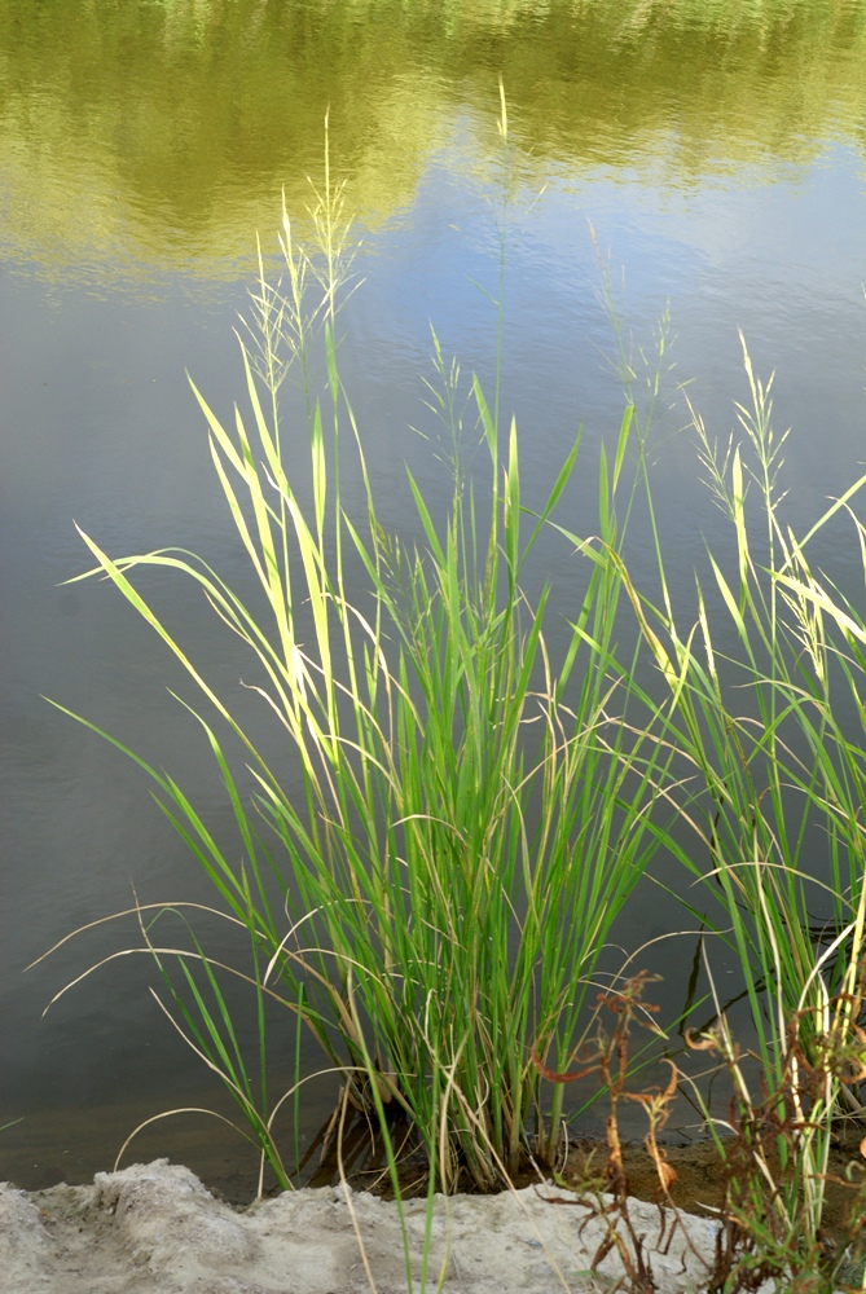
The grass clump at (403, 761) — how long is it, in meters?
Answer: 1.08 metres
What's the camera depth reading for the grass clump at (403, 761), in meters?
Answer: 1.91 metres
